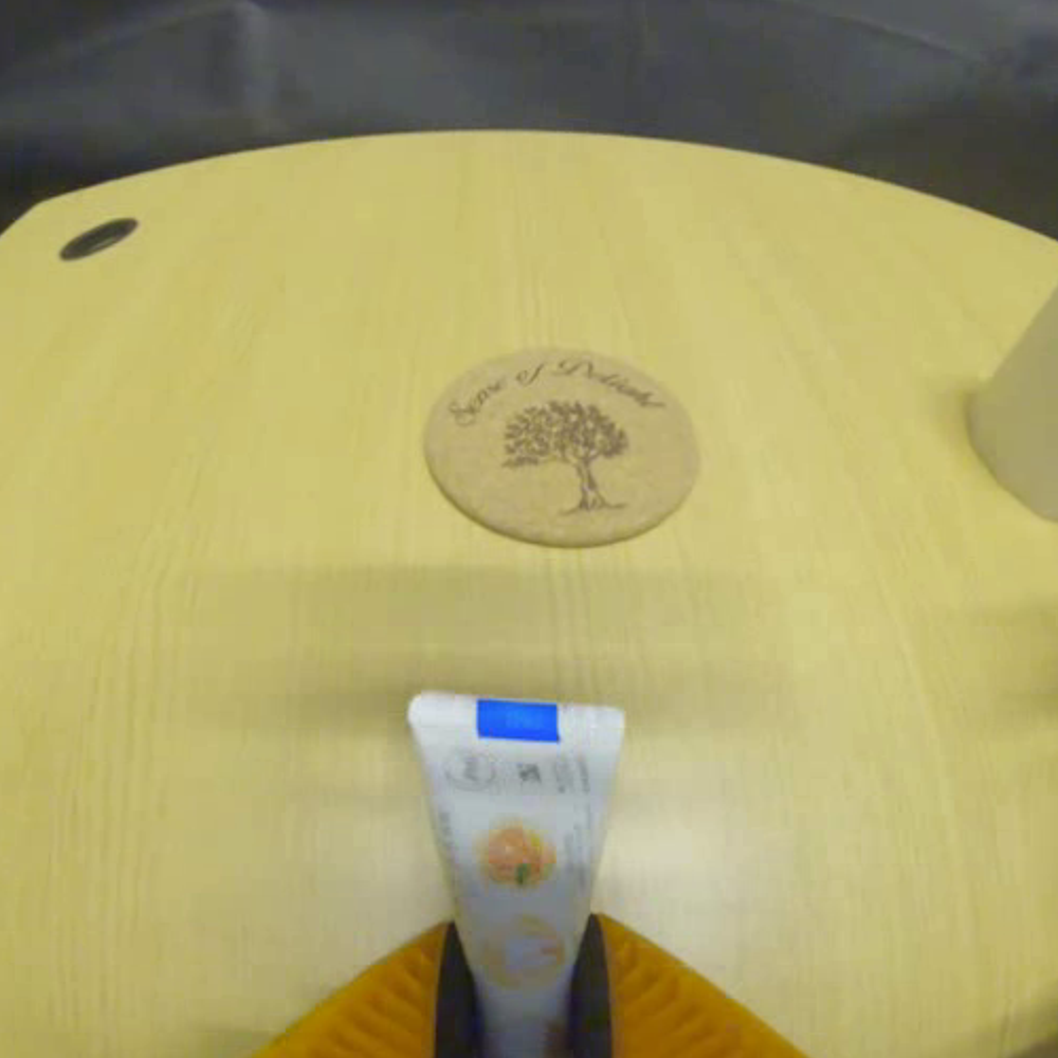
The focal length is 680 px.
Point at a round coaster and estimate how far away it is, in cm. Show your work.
Pixel: (566, 458)
Endpoints: (426, 447), (695, 447)
Size in the image = 695 - 426 = 269 px
True size ≈ 9.2 cm
Distance from the camera = focal length × true size / size in the image = 680 × 9.2 / 269 = 23.3 cm
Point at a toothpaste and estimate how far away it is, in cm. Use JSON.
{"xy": [517, 760], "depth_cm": 11.2}
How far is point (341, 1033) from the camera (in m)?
0.091
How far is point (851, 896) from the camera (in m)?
0.157
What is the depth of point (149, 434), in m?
0.218
